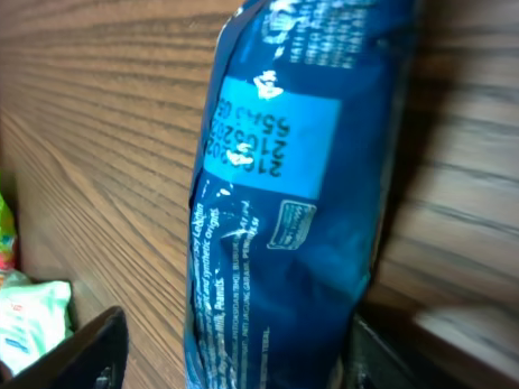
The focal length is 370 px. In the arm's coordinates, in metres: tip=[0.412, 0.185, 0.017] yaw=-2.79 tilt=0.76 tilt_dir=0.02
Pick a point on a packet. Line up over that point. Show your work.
Packet: pixel (293, 177)
Where the gripper would land: (232, 326)
Offset right in the image: about 0.022 m
Offset up in the image: about 0.042 m
Image right, in the arm's axes = (cos(yaw), sin(yaw)) = (cos(-2.79), sin(-2.79)) = (-0.939, -0.344)
Image up, in the arm's axes = (-sin(yaw), cos(yaw)) = (0.344, -0.939)
Move = offset right * image right + offset up * image up = 0.022 * (-0.939, -0.344) + 0.042 * (0.344, -0.939) = (-0.006, -0.047) m
Goal = tip + move = (0.412, 0.185) + (-0.006, -0.047) = (0.406, 0.138) m
Length of the move = sqrt((-0.006)^2 + (-0.047)^2) = 0.047 m
Lined up already (within 0.02 m)? 0.047 >= 0.02, so no
